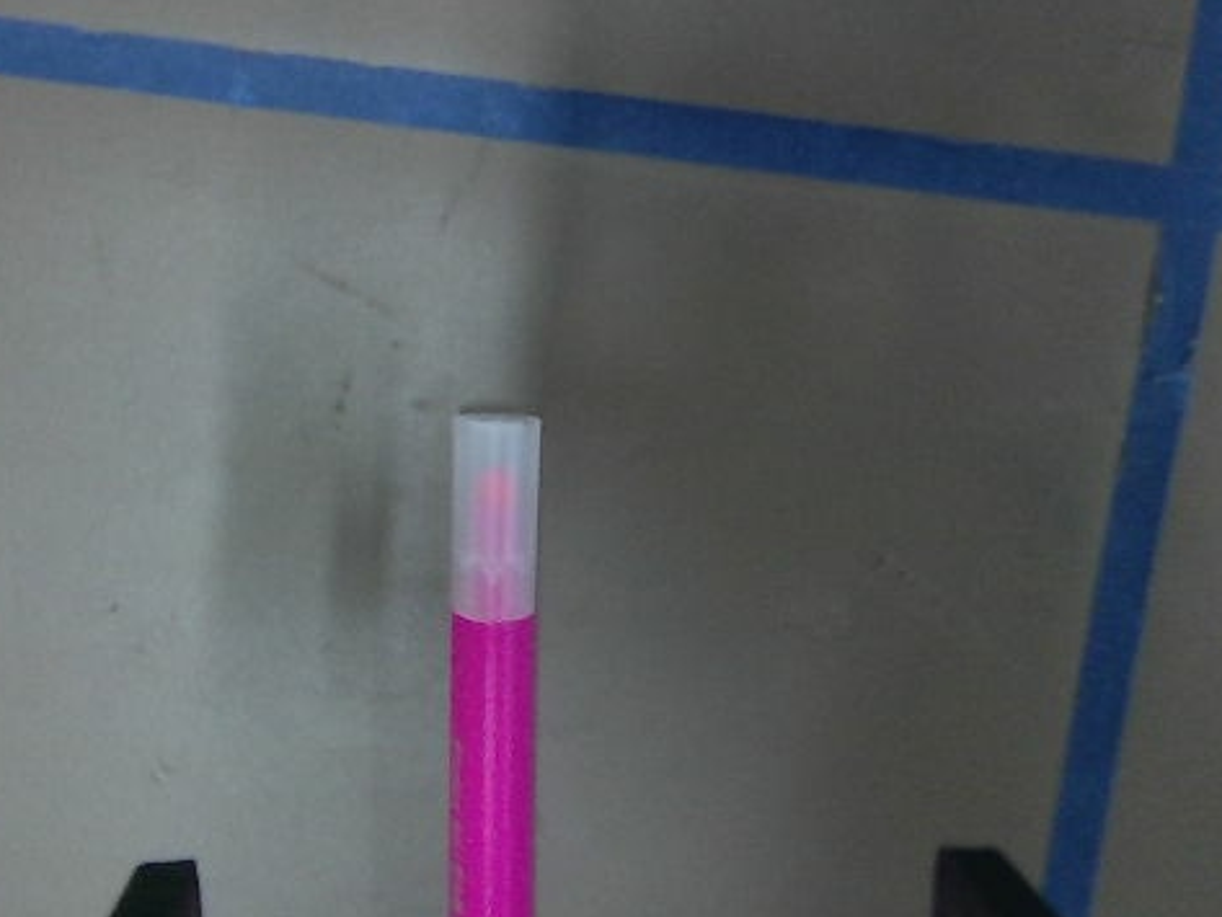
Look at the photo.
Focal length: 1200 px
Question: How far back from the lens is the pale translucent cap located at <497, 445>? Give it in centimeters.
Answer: 19.5 centimeters.

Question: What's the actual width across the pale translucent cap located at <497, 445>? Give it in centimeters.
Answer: 1.4 centimeters.

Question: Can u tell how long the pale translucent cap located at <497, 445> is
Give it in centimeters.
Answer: 3.5 centimeters.

